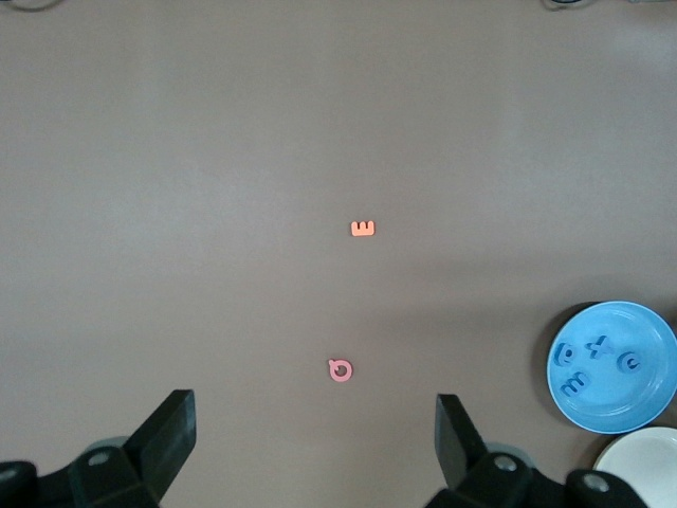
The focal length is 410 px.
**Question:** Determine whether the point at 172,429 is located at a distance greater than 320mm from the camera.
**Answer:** no

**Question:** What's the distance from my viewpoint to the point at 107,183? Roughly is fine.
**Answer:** 592mm

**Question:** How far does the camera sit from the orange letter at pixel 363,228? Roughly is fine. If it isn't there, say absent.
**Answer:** 596mm

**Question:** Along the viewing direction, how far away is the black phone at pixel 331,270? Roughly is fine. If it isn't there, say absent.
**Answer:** absent

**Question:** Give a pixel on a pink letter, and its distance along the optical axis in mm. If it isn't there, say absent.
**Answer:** 340,370, 611mm

